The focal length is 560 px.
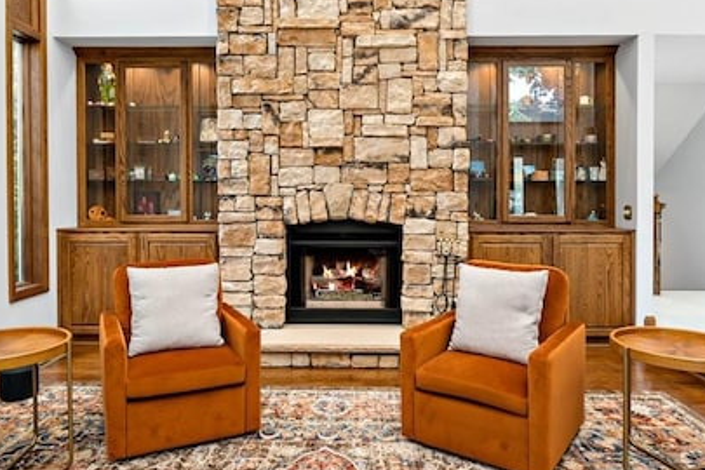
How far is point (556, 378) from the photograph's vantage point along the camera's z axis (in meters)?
2.48

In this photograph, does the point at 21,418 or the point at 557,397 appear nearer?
the point at 557,397

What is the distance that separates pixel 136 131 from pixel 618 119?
4450 millimetres

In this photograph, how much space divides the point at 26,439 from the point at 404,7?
3917 millimetres

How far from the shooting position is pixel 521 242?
4832mm

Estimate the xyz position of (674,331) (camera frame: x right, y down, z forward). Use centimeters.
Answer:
(152, 45, 270)

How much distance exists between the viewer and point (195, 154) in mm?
5209

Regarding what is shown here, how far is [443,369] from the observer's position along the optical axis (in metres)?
2.76

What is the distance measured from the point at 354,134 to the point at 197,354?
237 centimetres

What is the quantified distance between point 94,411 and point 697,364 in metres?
3.08

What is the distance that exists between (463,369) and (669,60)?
4382mm

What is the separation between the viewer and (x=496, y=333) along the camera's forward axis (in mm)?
2854

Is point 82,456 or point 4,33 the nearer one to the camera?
point 82,456

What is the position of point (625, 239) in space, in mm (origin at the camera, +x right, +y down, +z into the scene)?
(2313, 27, 4804)

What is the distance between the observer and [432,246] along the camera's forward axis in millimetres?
4642

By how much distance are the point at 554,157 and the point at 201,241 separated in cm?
334

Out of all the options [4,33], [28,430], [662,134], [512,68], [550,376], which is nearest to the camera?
[550,376]

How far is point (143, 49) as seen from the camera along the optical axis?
502 cm

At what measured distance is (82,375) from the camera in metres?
3.95

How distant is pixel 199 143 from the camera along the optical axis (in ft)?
17.1

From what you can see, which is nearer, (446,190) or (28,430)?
(28,430)

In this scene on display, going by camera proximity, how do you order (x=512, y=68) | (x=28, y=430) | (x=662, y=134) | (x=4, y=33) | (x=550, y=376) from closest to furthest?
(x=550, y=376) < (x=28, y=430) < (x=4, y=33) < (x=512, y=68) < (x=662, y=134)

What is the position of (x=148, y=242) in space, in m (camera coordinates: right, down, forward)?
(-1.77, 0.06, 4.82)
